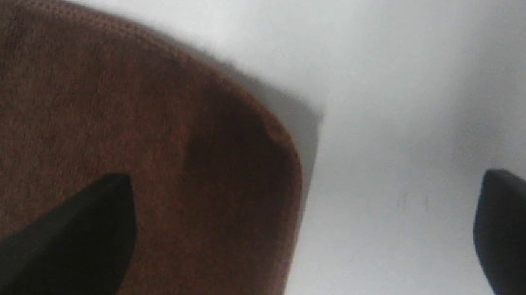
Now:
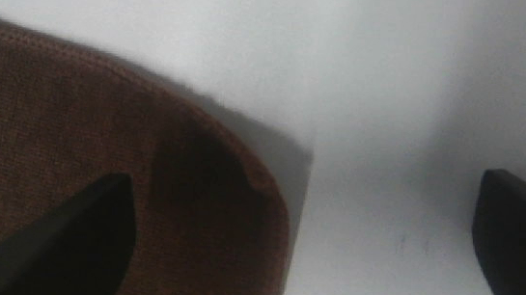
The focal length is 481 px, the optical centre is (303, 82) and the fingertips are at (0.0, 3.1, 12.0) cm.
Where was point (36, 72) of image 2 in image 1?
[70, 40]
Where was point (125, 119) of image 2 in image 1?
[153, 83]
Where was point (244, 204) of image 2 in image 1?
[262, 159]
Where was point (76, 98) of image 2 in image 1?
[108, 64]
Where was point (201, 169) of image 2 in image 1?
[224, 127]
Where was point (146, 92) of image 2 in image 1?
[172, 57]
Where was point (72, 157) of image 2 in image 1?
[104, 119]
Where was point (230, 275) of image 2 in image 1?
[247, 227]
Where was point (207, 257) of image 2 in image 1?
[227, 211]
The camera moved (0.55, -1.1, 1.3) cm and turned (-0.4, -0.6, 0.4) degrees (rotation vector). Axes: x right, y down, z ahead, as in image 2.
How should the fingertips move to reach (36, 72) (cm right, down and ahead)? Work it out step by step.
Match in image 1: (70, 40)
Lens distortion: small
Corrected for the turn = (70, 40) rotated by (0.4, 0.6, -0.4) degrees = (76, 38)
Parallax in x = 76 - 36 = 40 px
Pixels from centre = 76 - 303 = -227 px
Depth = (focal length * move right - pixels from centre * move ahead) / parallax = (481 * 0.55 - (-227) * 1.3) / 40 = (264.55 - (-295.1)) / 40 = 559.65 / 40 = 14.0 cm
Right of the camera = (x - centre x) * depth / focal length = (36 - 303) * 14.0 / 481 = -7.8 cm
Down from the camera = (y - centre y) * depth / focal length = (72 - 82) * 14.0 / 481 = -0.3 cm
Offset = (right, down, depth) - fingertips = (-7.8, -0.3, 14.0) - (0.0, 3.1, 12.0) = (-7.8, -3.4, 2.0) cm
Between the fingers? no
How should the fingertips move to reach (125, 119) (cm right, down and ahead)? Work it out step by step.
Match in image 1: (153, 83)
Lens distortion: small
Corrected for the turn = (153, 83) rotated by (0.4, 0.6, -0.4) degrees = (159, 81)
Parallax in y = 81 - 119 = -38 px
Pixels from centre = 81 - 82 = -1 px
Depth = (focal length * move down - pixels from centre * move ahead) / parallax = (481 * (-1.1) - (-1) * 1.3) / (-38) = (-529.1 - (-1.3)) / (-38) = -527.8 / (-38) = 13.9 cm
Right of the camera = (x - centre x) * depth / focal length = (125 - 303) * 13.9 / 481 = -5.1 cm
Down from the camera = (y - centre y) * depth / focal length = (119 - 82) * 13.9 / 481 = 1.1 cm
Offset = (right, down, depth) - fingertips = (-5.1, 1.1, 13.9) - (0.0, 3.1, 12.0) = (-5.1, -2.0, 1.9) cm
Between the fingers? no
